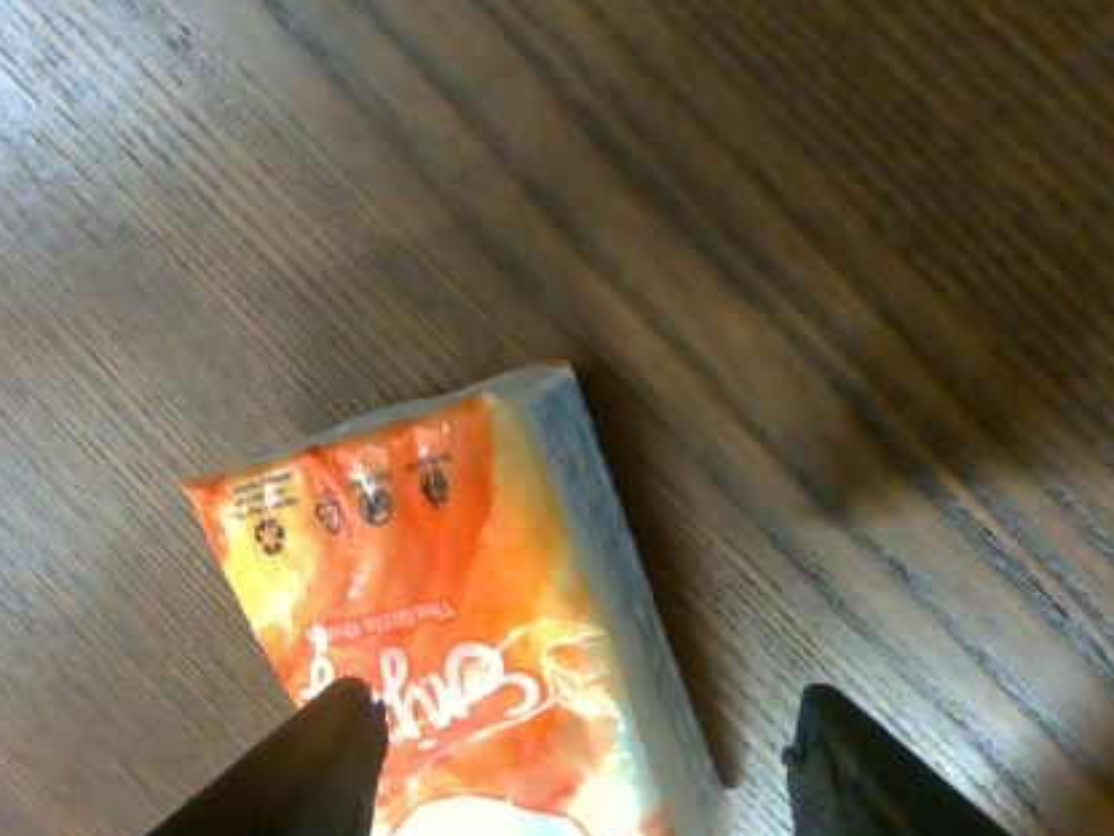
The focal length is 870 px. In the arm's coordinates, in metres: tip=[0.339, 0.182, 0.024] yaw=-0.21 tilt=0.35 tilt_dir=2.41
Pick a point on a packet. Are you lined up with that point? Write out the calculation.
Packet: at (424, 553)
Where the gripper would land: (604, 681)
Error right in the image: about -0.022 m
Error up in the image: about 0.014 m
Image right, in the arm's axes = (cos(yaw), sin(yaw)) = (cos(-0.21), sin(-0.21)) = (0.978, -0.208)
Image up, in the arm's axes = (-sin(yaw), cos(yaw)) = (0.208, 0.978)
Move = error right * image right + error up * image up = -0.022 * (0.978, -0.208) + 0.014 * (0.208, 0.978) = (-0.019, 0.018) m
New position = tip + move = (0.339, 0.182) + (-0.019, 0.018) = (0.320, 0.200) m
Length of the move = sqrt((-0.019)^2 + 0.018^2) = 0.026 m
Lined up (within 0.02 m)? 0.026 >= 0.02, so no
